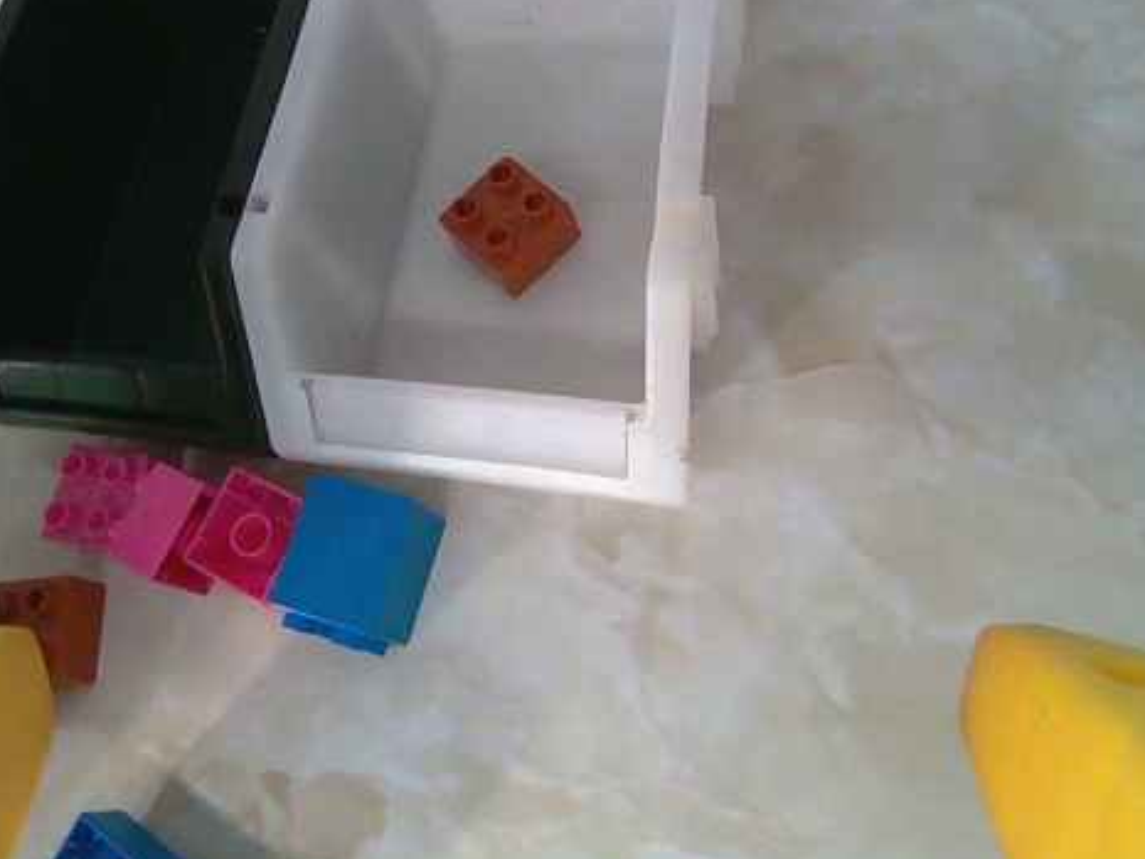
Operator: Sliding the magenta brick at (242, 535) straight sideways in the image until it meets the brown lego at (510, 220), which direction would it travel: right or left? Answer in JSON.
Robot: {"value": "right"}
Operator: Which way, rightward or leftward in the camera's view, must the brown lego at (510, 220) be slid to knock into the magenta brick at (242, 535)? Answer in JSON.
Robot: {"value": "leftward"}
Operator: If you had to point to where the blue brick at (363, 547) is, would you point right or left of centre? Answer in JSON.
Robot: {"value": "left"}
